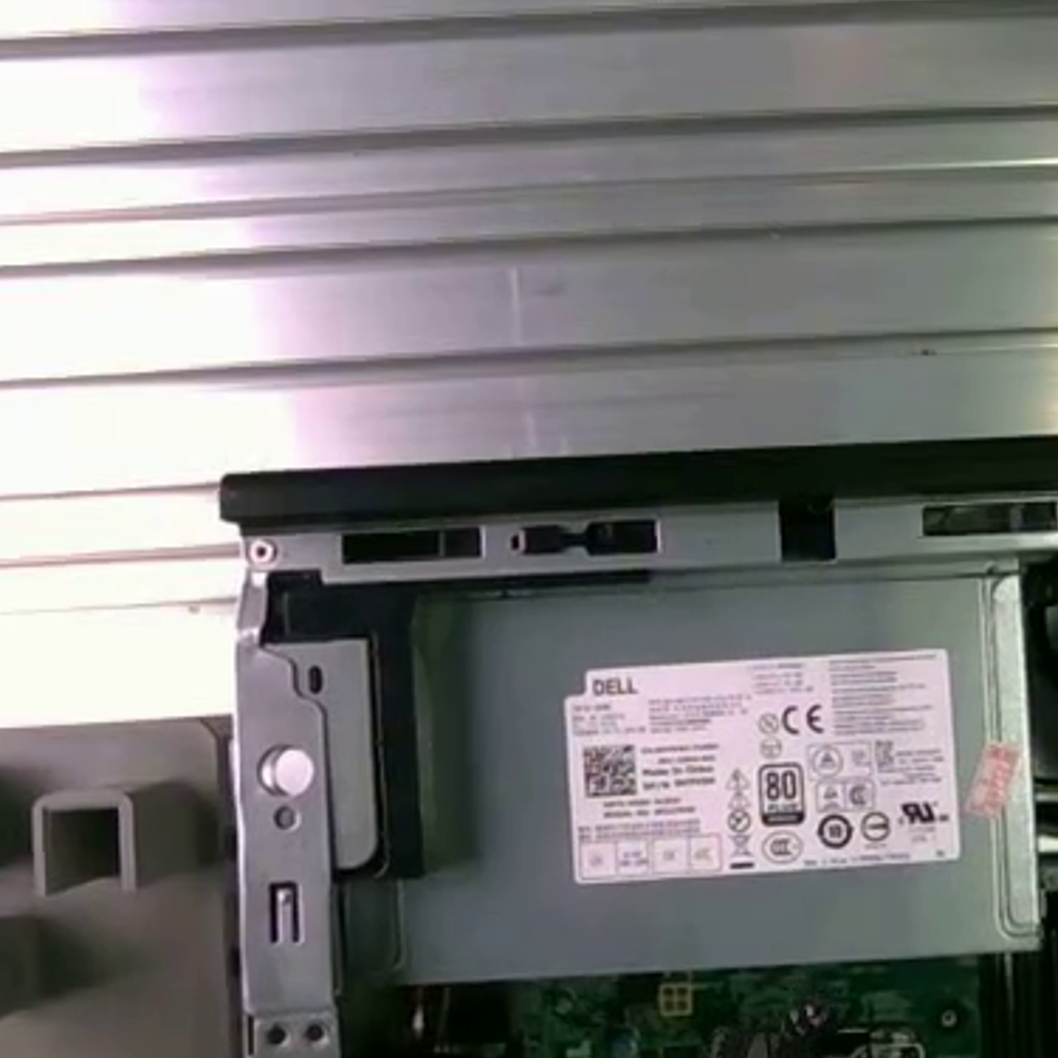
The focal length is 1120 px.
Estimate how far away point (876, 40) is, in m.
0.388
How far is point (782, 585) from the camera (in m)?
0.224
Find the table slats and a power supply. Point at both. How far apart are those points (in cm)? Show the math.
Table slats: at (644, 204), depth ≈ 38.6 cm
Power supply: at (732, 799), depth ≈ 22.4 cm
Difference in the image plane ≈ 18.4 cm
Depth difference = 38.6 − 22.4 = 16.2 cm
Total distance = √(difference in the image plane² + depth difference²) = √(18.4² + 16.2²) = 24.5 cm
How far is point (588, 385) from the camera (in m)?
0.384
